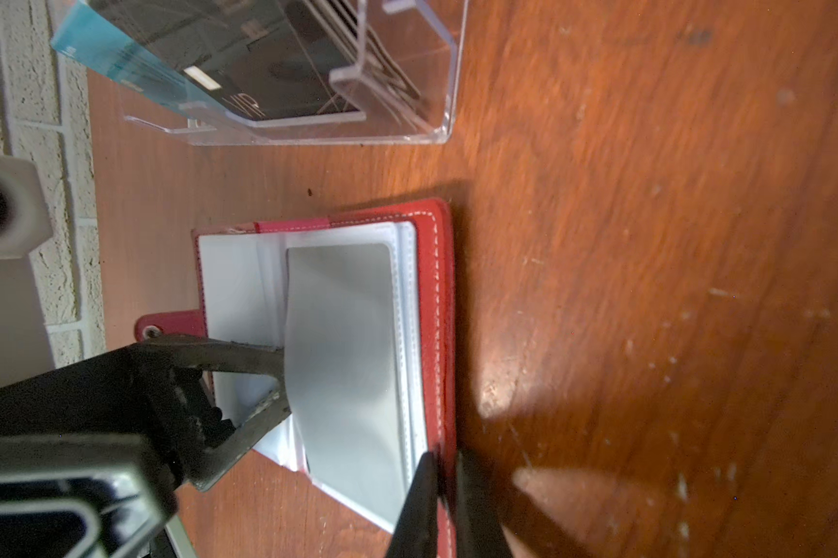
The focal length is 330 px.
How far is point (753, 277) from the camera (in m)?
0.056
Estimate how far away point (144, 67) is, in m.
0.135
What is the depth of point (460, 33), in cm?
8.5
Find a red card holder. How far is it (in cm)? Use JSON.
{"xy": [428, 214], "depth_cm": 8.8}
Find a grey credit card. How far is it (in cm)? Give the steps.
Position in the image: (340, 349)
Edges: (334, 246), (350, 505)
Apparent size = √((350 − 334)² + (505 − 246)²) = 259 px
Real size ≈ 8.8 cm
Distance = focal length × real size / apparent size = 330 × 8.8 / 259 = 11.2 cm
